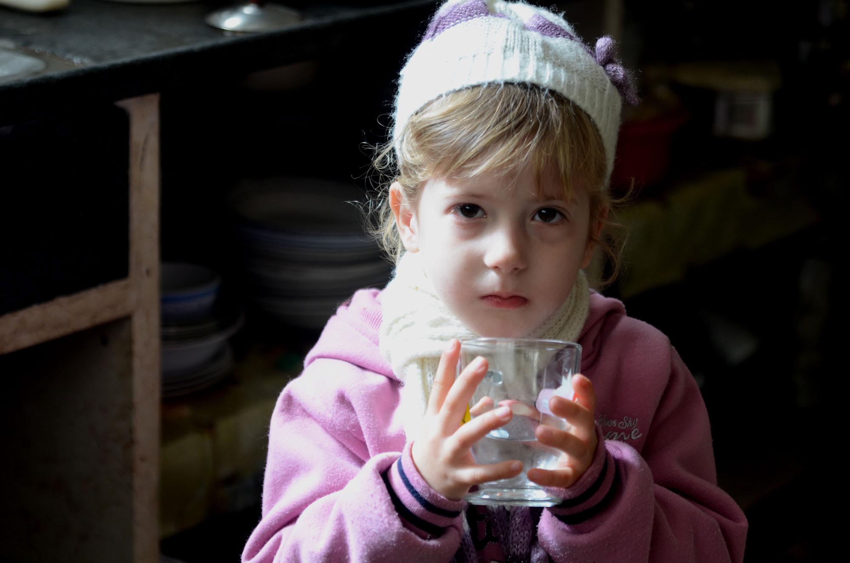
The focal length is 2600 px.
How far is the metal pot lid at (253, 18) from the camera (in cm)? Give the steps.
Edge pixels: (206, 16), (301, 16)
True span ≈ 7.3 cm
Span in the image = 301 − 206 = 95 px
Depth = focal length × true span ÷ span in the image = 2600 × 7.3 ÷ 95 = 199.8 cm
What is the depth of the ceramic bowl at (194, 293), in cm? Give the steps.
Edge pixels: (184, 262), (184, 323)
True span ≈ 5.0 cm
Span in the image = 323 − 262 = 61 px
Depth = focal length × true span ÷ span in the image = 2600 × 5.0 ÷ 61 = 213.1 cm
